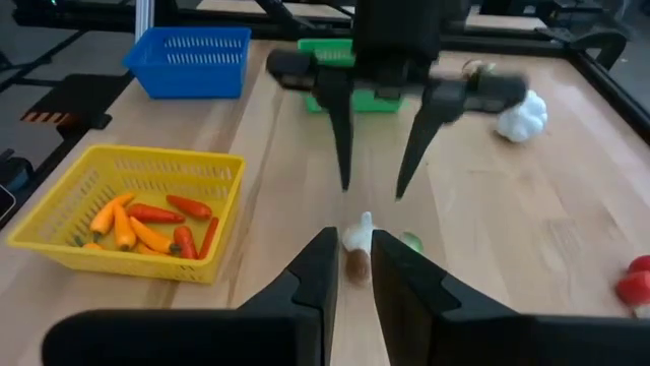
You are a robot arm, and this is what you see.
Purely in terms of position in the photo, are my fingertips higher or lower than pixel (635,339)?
higher
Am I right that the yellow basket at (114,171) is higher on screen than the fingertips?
yes
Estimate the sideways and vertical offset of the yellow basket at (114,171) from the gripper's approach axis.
0.217 m to the left, 0.043 m down
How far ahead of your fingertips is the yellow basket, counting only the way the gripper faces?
0.205 m
